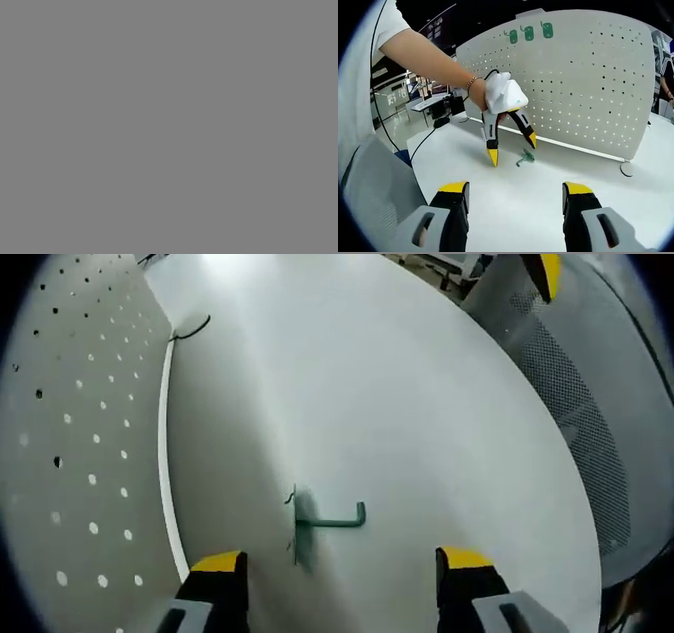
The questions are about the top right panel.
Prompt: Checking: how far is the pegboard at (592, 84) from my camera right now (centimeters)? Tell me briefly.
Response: 20.4 cm or so.

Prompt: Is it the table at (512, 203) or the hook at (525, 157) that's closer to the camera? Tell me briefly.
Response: The table.

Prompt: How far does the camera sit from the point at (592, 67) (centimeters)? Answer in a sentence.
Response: I'd say 18.6 cm.

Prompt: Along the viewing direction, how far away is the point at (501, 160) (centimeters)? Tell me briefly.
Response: 30.4 cm, roughly.

